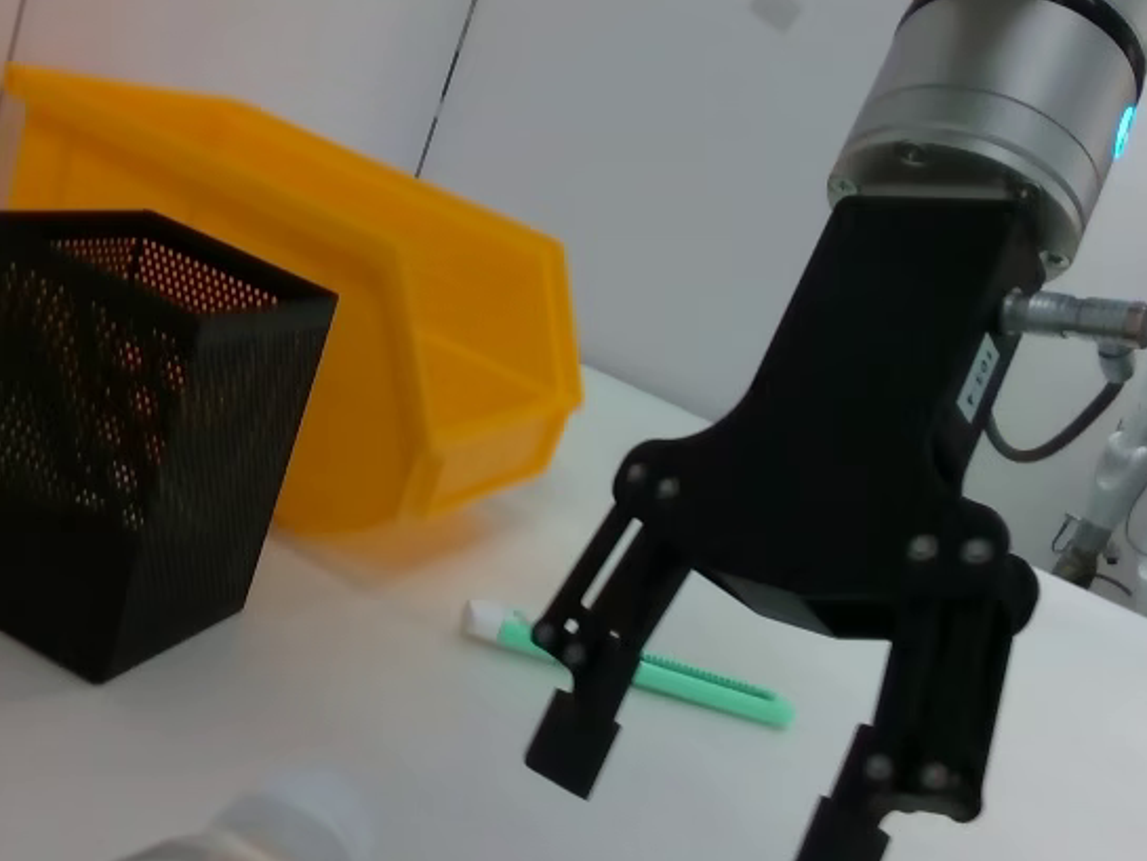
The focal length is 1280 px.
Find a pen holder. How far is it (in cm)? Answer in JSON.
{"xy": [135, 358], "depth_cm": 32.1}
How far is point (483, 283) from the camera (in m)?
0.547
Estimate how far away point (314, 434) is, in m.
0.454
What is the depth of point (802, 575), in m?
0.247
